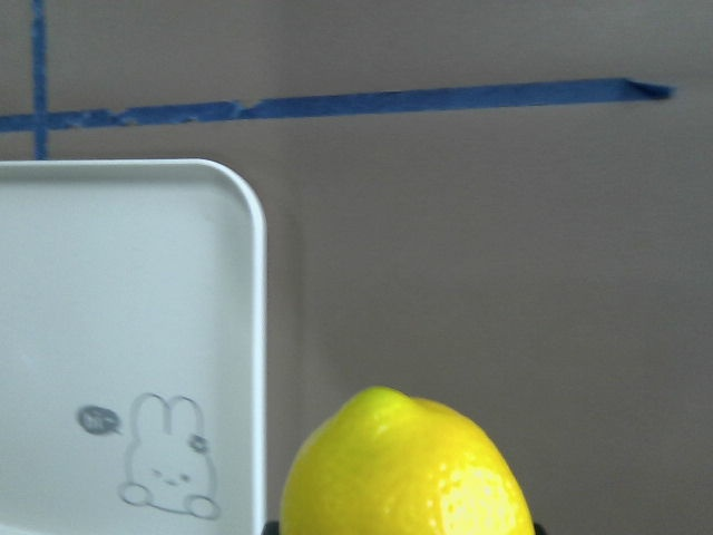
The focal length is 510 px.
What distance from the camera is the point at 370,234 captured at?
0.25 metres

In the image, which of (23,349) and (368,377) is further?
(23,349)

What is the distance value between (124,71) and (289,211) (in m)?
0.12

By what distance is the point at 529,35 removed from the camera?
0.747 feet

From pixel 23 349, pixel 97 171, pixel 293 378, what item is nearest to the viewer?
pixel 293 378

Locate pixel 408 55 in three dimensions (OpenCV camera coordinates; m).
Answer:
(0.024, -0.099, 0.242)

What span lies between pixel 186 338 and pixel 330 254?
92 millimetres

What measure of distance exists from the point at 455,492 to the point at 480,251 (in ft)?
0.43

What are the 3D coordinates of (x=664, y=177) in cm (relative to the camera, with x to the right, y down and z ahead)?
(12.8, -3.7, 21.5)

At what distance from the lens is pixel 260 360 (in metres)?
0.26

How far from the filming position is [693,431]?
0.706ft

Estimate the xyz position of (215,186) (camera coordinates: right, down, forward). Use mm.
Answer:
(-74, -41, 267)

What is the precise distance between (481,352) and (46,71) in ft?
0.94

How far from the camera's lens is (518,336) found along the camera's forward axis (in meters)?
0.23

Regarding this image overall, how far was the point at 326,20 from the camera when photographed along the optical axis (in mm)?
252

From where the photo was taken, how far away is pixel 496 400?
0.24m

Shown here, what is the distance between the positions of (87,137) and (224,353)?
0.15 metres

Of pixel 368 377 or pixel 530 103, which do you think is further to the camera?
pixel 368 377

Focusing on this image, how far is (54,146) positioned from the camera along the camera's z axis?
29.6 cm

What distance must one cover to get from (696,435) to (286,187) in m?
0.21

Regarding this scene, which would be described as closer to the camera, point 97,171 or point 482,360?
point 482,360

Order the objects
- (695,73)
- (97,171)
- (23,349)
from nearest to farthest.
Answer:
(695,73) → (97,171) → (23,349)

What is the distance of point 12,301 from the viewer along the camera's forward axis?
1.000ft
